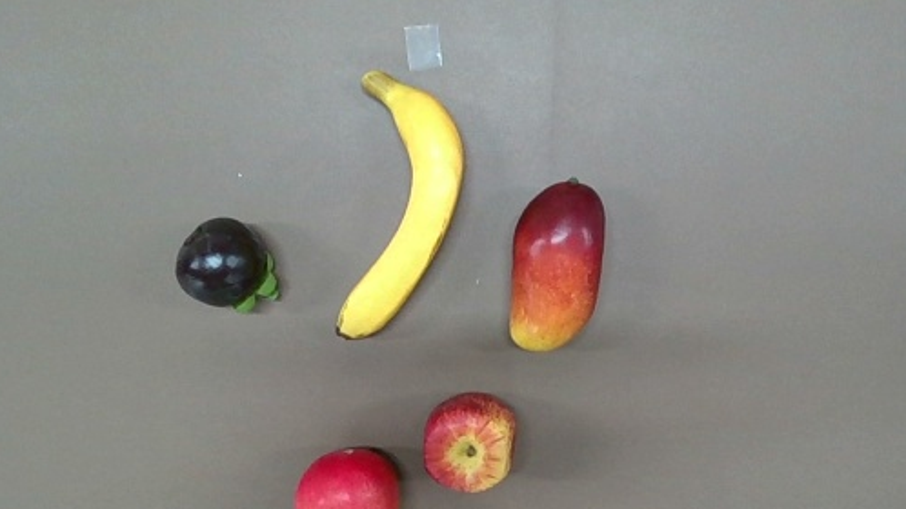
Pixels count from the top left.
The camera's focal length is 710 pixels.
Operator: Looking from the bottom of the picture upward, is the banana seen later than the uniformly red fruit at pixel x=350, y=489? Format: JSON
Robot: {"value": "yes"}
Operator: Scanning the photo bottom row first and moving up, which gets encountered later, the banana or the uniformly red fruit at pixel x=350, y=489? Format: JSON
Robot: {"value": "the banana"}
